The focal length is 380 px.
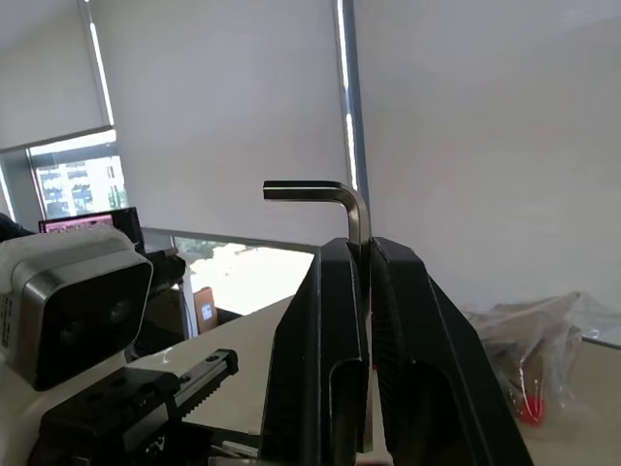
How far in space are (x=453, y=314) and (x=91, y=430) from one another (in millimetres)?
119

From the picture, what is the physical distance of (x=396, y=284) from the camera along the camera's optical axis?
71mm

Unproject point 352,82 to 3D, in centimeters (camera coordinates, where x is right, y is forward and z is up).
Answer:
(10.9, 88.6, 34.6)

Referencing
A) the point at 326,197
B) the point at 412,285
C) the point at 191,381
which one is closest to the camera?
the point at 412,285

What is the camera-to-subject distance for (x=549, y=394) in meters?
0.396

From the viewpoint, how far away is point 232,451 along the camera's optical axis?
0.158 m

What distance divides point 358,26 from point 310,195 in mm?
877

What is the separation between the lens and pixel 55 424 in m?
0.126

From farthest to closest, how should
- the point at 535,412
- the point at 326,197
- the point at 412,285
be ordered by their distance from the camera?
the point at 535,412 > the point at 326,197 > the point at 412,285

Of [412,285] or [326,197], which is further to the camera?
[326,197]

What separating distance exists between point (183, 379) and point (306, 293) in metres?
0.126

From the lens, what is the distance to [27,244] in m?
0.118

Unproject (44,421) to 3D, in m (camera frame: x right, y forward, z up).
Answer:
(-0.088, 0.128, -0.064)

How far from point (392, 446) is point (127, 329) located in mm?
109

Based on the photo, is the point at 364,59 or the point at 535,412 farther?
the point at 364,59

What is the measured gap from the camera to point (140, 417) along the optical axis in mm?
137

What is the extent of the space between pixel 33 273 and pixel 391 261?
10.1 centimetres

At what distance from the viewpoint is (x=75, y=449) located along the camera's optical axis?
0.123 meters

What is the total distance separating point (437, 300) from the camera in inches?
2.72

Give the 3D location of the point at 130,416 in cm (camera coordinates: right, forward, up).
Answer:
(-6.2, 13.4, -6.5)

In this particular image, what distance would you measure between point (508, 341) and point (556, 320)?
0.076 meters

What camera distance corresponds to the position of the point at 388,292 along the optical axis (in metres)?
0.071

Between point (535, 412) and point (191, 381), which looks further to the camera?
point (535, 412)
